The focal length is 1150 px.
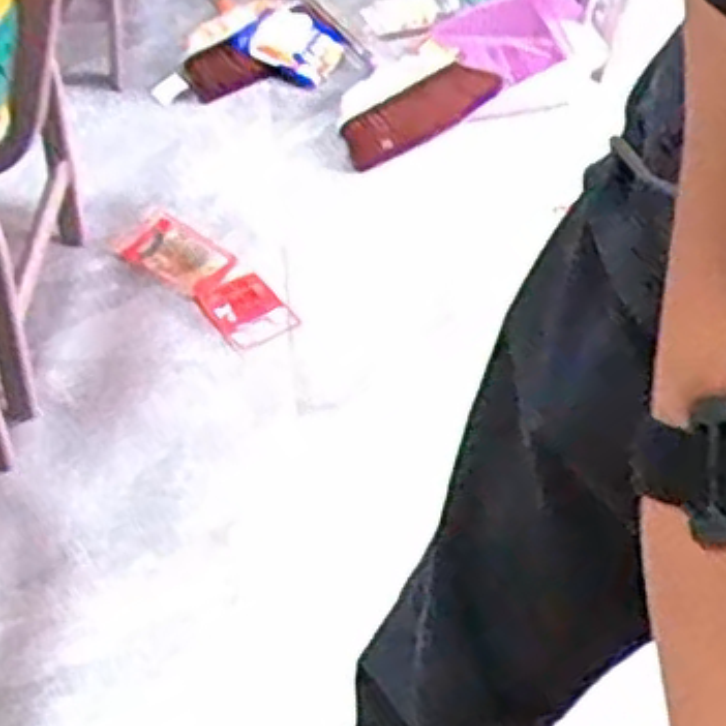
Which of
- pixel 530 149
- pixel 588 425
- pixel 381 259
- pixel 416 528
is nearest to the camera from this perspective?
pixel 588 425

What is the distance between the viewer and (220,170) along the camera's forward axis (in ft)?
5.334

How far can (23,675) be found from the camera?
117.7 cm

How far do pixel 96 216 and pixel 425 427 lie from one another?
552mm

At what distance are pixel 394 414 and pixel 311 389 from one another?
0.356 feet

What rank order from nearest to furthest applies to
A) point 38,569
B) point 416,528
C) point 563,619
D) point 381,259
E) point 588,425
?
point 588,425 → point 563,619 → point 38,569 → point 416,528 → point 381,259

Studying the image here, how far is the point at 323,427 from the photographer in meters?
1.412

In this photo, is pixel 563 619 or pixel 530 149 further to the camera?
pixel 530 149

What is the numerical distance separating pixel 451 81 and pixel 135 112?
1.623 ft

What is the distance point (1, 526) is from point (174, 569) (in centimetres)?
19.9

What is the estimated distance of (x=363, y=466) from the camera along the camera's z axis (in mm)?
1403

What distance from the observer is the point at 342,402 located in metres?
1.435

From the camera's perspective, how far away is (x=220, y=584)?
1.289 m

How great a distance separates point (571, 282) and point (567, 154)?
1282 millimetres

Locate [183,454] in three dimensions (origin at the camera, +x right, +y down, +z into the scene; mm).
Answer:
(-216, 109, 1368)

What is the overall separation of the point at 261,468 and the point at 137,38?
0.736 m

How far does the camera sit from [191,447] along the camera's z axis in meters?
1.375

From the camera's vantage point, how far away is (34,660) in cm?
118.9

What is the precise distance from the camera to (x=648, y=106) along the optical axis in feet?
1.600

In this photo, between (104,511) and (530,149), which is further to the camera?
(530,149)

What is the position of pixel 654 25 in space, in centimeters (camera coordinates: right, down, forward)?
(44.6, -51.7, 177.8)

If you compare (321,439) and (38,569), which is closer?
(38,569)

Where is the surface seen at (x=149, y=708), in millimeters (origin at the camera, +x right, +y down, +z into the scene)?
(-227, 368, 1211)
